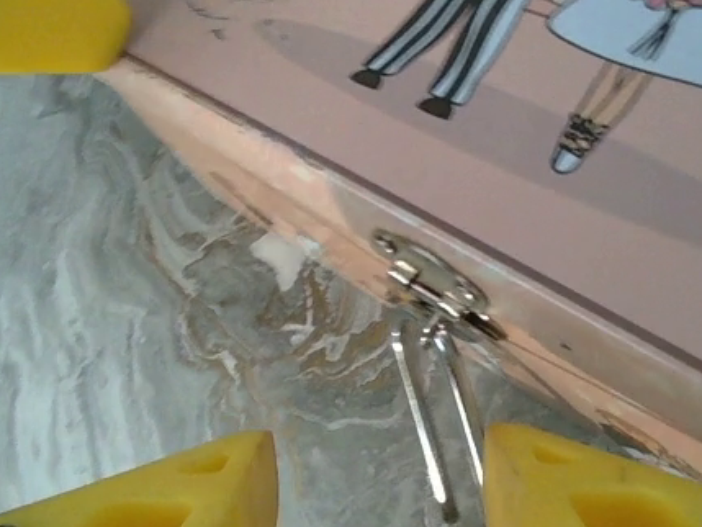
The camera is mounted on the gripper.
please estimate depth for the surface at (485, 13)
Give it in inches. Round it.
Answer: 4 in, roughly.
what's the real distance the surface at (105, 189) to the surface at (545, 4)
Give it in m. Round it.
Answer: Around 0.18 m.
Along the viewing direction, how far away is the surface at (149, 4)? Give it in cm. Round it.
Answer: Depth: 14 cm.
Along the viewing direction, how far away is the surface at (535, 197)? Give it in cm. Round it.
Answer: I'd say 9 cm.
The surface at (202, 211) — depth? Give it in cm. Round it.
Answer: Roughly 22 cm from the viewpoint.
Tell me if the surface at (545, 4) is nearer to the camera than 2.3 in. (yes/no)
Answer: No.
